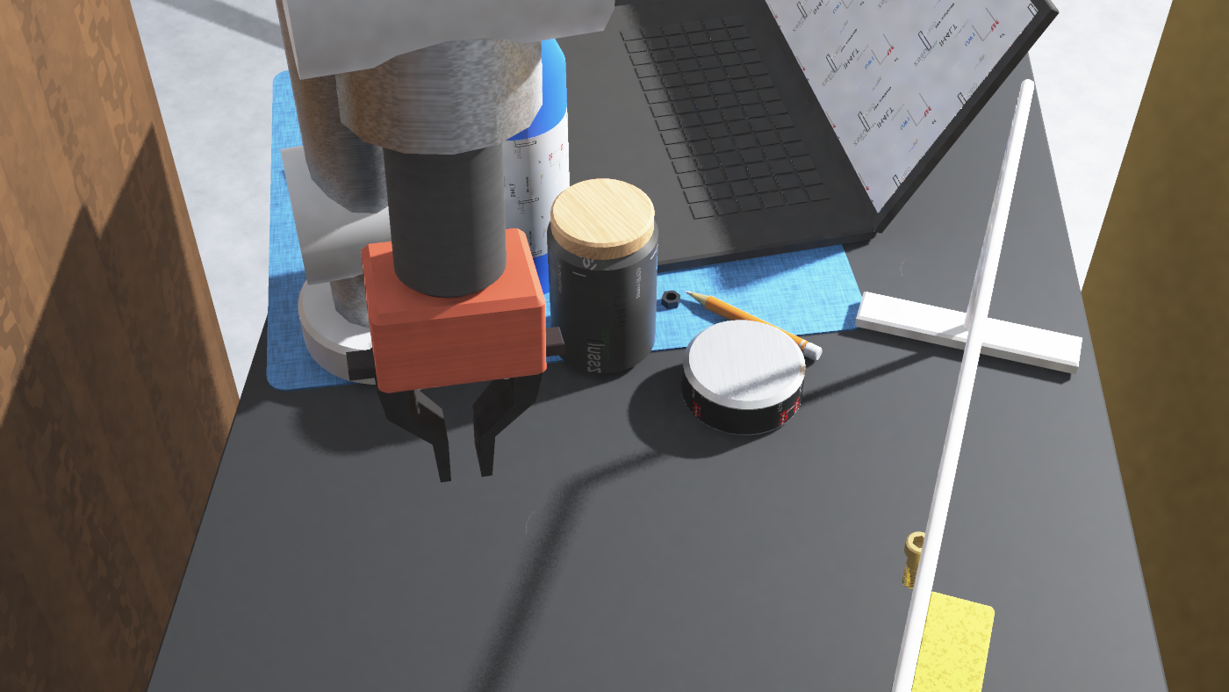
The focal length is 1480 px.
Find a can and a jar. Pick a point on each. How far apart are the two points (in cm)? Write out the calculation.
Can: pixel (743, 377), depth ≈ 101.3 cm
Jar: pixel (603, 274), depth ≈ 98.3 cm
Offset in the image plane ≈ 11.8 cm
Depth offset = 101.3 - 98.3 = 3.0 cm
Straight-line distance = sqrt(offset in the image plane^2 + depth offset^2) = sqrt(11.8^2 + 3.0^2) = 12.2 cm
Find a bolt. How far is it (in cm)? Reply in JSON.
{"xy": [913, 558], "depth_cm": 81.4}
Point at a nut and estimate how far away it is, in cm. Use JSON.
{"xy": [671, 296], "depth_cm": 111.2}
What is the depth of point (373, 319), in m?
0.542
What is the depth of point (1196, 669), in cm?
126.1
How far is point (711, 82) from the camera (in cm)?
128.2
